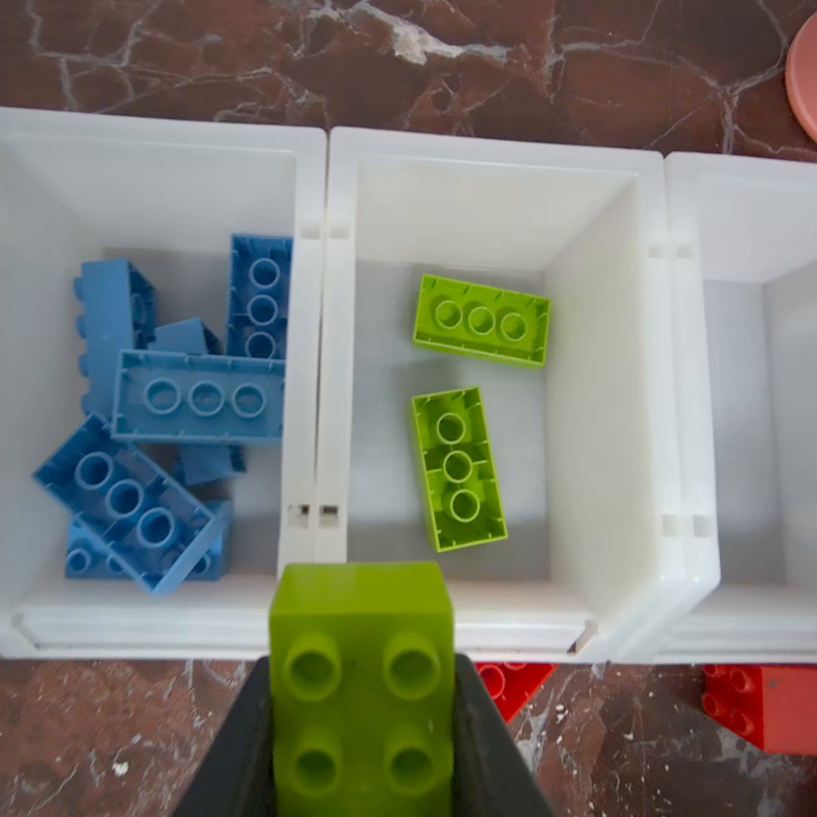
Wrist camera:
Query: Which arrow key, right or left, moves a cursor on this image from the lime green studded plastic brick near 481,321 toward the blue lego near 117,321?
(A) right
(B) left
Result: (B)
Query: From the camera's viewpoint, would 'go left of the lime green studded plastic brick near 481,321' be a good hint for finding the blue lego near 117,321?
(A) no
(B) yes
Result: (B)
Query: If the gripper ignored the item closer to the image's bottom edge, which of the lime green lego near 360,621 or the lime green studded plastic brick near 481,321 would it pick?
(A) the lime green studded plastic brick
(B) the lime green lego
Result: (A)
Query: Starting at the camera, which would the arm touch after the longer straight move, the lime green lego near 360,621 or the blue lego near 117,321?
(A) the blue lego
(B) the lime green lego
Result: (A)
